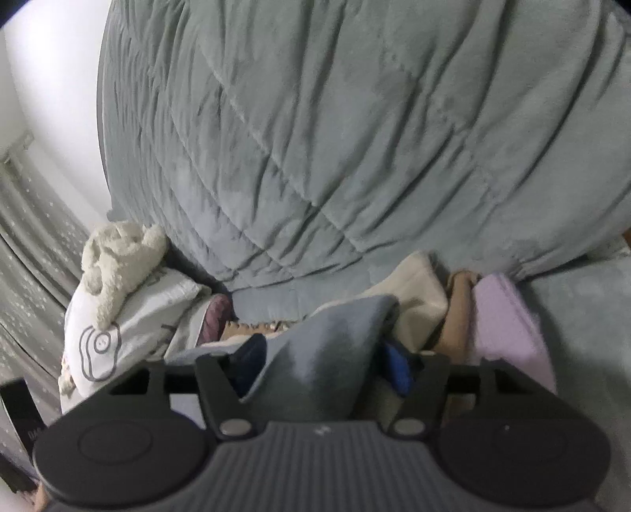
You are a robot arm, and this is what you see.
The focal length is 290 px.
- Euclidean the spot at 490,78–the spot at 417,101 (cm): 4.2
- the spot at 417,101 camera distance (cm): 12.7
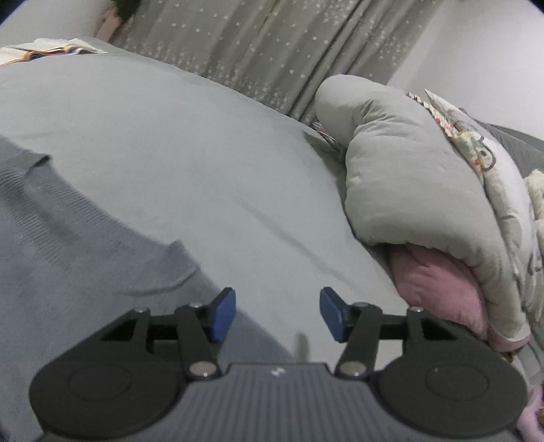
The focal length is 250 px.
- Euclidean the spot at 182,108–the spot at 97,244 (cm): 42.8
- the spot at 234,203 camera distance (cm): 28.1
